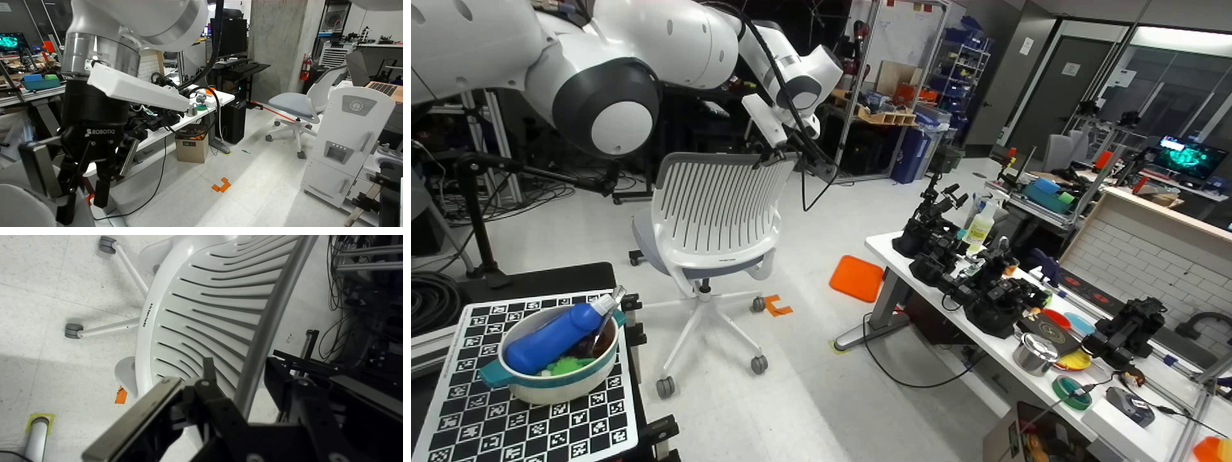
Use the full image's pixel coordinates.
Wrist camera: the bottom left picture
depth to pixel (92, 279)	95.2 cm.
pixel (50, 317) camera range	90.9 cm.
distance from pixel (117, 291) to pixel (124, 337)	20.8 cm.
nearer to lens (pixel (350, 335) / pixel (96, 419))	Pixel (96, 419).
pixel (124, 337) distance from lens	107.5 cm.
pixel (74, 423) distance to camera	105.5 cm.
